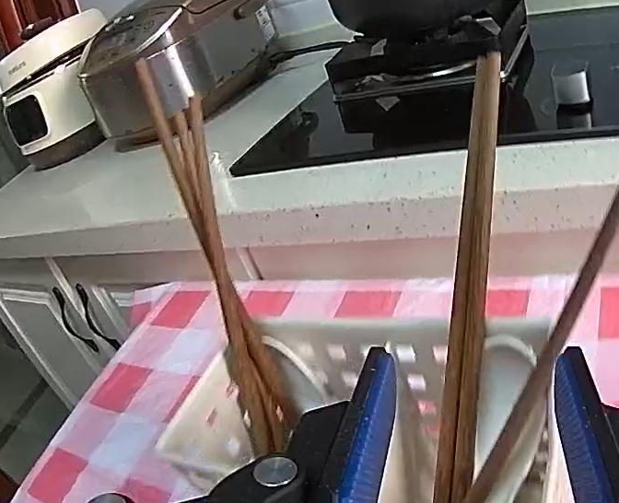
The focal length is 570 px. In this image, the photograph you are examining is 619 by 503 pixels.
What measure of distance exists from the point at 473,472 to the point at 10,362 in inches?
92.85

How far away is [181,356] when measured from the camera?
53.4 centimetres

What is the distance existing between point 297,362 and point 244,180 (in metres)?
0.345

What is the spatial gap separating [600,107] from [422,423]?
1.111ft

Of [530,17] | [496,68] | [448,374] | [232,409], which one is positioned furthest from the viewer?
[530,17]

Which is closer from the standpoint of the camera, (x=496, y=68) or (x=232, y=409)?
(x=496, y=68)

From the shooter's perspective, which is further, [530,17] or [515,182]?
[530,17]

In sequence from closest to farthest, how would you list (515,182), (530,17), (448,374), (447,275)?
(448,374) < (515,182) < (447,275) < (530,17)

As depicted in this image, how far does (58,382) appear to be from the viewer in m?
1.106

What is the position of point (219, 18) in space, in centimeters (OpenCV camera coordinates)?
(-15.1, -34.1, 80.5)

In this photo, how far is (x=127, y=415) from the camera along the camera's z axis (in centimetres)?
48.9

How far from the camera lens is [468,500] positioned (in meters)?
0.198

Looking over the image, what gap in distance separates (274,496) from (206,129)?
30.10 inches

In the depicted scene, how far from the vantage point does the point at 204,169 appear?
0.237m

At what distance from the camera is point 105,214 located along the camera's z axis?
0.661 m

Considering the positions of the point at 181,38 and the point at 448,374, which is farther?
the point at 181,38

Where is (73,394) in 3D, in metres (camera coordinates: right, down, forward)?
(-0.513, 0.293, 1.103)

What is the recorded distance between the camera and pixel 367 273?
0.510 m

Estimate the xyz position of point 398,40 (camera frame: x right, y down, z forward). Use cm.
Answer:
(9.3, -24.0, 61.3)

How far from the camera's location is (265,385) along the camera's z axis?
25.8cm

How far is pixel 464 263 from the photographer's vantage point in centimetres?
20.1

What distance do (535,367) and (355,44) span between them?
0.546 metres

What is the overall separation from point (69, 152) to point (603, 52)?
0.894 metres
